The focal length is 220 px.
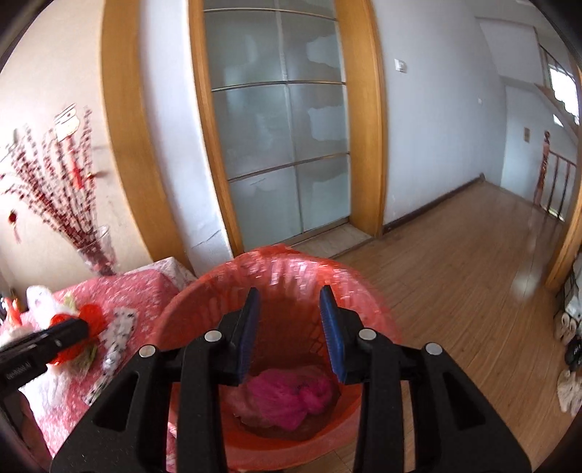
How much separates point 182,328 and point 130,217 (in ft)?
2.355

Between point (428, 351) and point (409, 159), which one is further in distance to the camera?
point (409, 159)

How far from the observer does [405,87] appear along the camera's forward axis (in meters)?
1.108

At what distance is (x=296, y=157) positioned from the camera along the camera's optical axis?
1325mm

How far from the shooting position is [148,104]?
0.595 m

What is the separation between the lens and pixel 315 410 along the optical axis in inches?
11.00

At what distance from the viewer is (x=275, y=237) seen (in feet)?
4.921

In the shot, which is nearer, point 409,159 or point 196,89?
point 196,89

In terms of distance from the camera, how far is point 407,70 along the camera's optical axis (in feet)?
3.448

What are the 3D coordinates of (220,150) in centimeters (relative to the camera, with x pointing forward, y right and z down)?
(80.8, -27.5, -33.9)

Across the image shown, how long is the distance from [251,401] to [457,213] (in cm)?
231.8

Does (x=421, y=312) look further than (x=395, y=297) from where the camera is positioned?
No

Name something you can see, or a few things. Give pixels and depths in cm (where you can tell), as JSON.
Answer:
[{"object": "crumpled magenta wad", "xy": [291, 397], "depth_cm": 31.0}, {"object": "glass vase", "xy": [100, 251]}, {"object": "wooden-framed frosted glass door", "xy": [284, 146]}, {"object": "bin", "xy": [276, 264], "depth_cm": 33.1}]

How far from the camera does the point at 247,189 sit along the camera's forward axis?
1.267 meters

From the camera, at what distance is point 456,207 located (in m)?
1.844

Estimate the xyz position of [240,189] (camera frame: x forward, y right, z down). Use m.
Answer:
(1.243, -0.287, -0.272)

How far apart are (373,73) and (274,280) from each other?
4.252ft

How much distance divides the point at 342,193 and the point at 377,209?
30.2 centimetres
